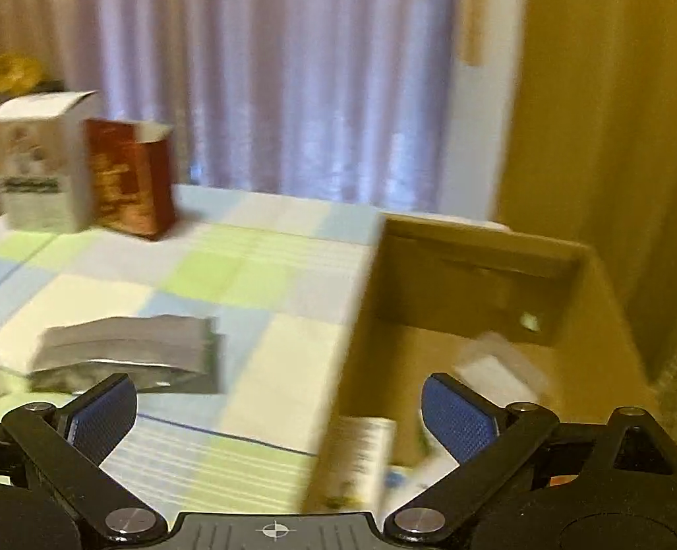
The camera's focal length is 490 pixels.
<question>the point at column 91, row 291 or the point at column 357, row 9 nearer to camera</question>
<answer>The nearer one is the point at column 91, row 291.</answer>
<question>The point at column 266, row 55 is it farther from camera than the point at column 616, row 306? Answer yes or no.</question>
<answer>Yes.</answer>
<question>Does the point at column 664, row 360 appear closer to the camera than the point at column 513, row 105 in this picture? Answer yes or no.</question>
<answer>No.</answer>
<question>Estimate the camera's range to the point at column 532, row 202.</question>
<answer>I'd estimate 69.1 centimetres.</answer>
<question>dist the point at column 616, row 306 to the point at column 513, row 105?</question>
<answer>The distance is about 36.9 centimetres.</answer>
